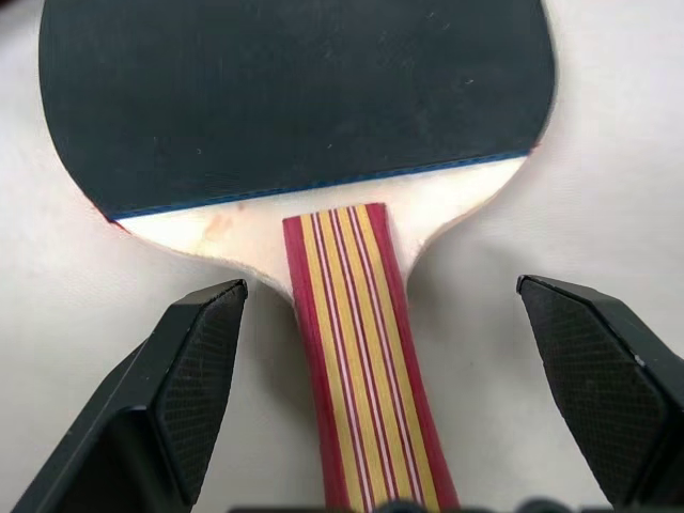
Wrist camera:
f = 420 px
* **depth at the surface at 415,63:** 0.129m
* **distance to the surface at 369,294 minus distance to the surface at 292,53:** -0.028m
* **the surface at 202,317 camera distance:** 0.077m
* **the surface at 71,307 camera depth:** 0.118m
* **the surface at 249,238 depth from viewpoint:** 0.108m
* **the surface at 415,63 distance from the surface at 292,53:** 0.037m
